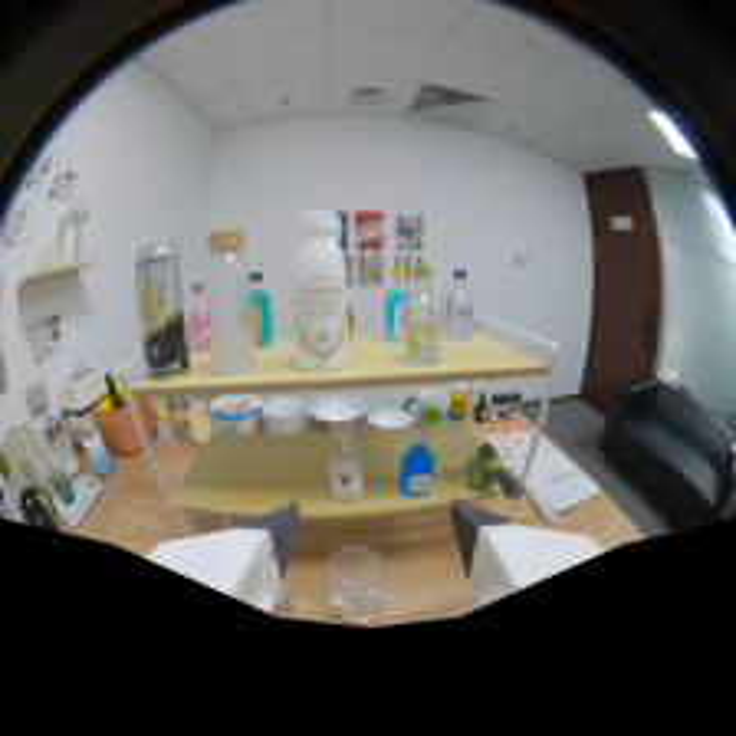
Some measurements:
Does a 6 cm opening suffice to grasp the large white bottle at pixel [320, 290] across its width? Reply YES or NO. YES
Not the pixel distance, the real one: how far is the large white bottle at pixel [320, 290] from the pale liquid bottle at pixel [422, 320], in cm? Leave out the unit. 9.8
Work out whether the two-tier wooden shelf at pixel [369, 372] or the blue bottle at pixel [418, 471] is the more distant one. blue bottle
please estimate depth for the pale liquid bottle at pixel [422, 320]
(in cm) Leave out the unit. 26.5
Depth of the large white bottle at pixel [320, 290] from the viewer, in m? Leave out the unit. 0.242
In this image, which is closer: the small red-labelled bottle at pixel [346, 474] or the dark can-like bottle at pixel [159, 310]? dark can-like bottle
